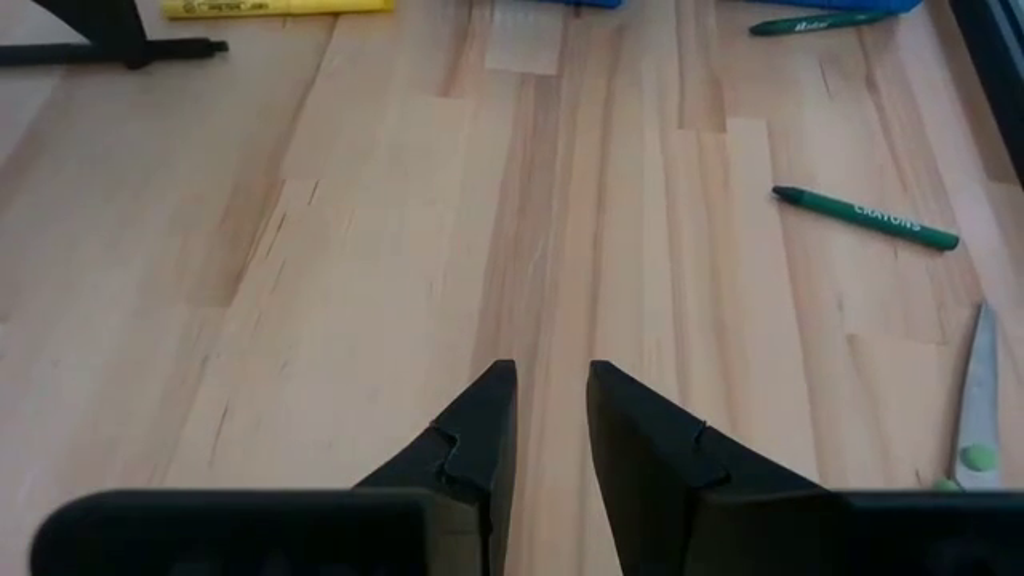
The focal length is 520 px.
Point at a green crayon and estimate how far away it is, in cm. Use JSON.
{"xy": [866, 216], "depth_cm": 25.6}
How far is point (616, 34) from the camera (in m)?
0.314
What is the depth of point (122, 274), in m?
0.235
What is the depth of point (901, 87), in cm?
30.3
